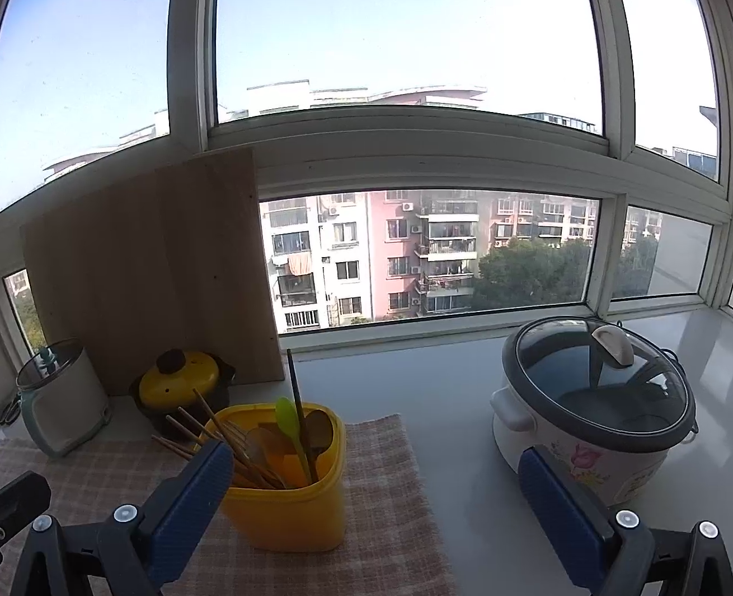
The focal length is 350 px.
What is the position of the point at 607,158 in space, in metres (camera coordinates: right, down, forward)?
(0.522, -0.327, 0.579)

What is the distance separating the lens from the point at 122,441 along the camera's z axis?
452 millimetres

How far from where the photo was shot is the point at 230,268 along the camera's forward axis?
1.778 ft

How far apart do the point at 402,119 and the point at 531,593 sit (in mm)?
723

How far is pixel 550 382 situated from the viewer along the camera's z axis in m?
0.333

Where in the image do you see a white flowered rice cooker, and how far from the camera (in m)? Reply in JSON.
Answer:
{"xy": [588, 434], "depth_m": 0.259}

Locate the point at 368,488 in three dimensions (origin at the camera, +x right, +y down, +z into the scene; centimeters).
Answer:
(0.2, 23.7, 38.5)

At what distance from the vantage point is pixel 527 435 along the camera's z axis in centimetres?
32.4

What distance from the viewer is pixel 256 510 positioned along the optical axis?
9.68 inches

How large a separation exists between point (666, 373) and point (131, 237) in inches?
32.74

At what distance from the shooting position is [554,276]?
764 mm

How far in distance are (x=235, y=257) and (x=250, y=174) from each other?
0.138 meters

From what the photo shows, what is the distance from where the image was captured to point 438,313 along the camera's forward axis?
756 millimetres

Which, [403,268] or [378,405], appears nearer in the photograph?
[378,405]

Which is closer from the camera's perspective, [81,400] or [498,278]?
[81,400]

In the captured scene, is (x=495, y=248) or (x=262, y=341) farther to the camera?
(x=495, y=248)

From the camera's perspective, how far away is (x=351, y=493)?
1.245ft

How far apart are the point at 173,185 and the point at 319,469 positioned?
481 millimetres
